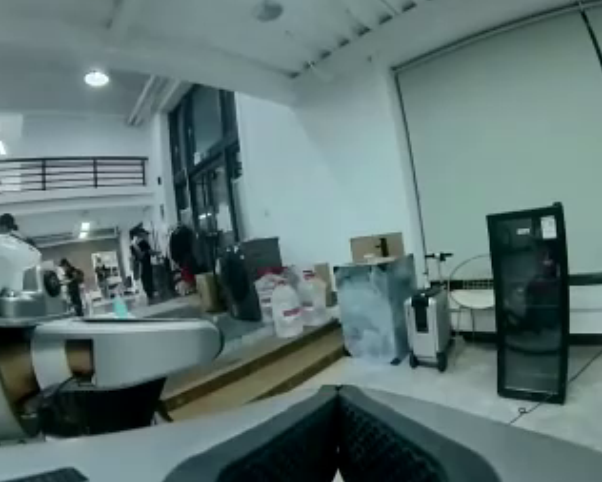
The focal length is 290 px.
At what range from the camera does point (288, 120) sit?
340.1 centimetres

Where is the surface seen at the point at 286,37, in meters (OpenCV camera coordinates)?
(-0.181, -1.933, 2.412)

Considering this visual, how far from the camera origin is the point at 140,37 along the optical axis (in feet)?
6.44

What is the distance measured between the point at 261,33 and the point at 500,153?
2.36 meters

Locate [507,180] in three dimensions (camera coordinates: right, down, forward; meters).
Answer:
(1.684, -0.517, 1.965)

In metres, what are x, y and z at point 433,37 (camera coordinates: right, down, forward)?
(1.111, -1.817, 2.042)

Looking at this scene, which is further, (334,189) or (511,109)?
(334,189)

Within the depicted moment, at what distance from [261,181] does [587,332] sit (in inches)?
153.44

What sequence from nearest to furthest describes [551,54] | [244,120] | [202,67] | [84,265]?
[551,54] → [202,67] → [244,120] → [84,265]

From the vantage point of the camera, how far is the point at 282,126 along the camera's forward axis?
11.413 feet

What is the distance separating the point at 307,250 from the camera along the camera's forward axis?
11.246 ft

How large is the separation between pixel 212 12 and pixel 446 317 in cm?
303.8

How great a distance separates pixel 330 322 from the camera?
2.87 metres

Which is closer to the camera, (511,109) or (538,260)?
(538,260)

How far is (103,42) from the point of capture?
179.4 centimetres

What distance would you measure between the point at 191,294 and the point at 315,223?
3503 millimetres

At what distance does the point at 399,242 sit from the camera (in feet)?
8.07

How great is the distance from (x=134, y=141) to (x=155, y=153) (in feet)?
2.43

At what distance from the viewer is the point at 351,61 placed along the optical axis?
2574 mm

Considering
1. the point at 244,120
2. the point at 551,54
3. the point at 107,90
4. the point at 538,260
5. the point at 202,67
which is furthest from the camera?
the point at 107,90

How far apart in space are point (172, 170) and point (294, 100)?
4.95 metres

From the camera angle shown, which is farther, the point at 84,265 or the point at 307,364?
the point at 84,265

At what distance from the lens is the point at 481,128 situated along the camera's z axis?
6.750ft
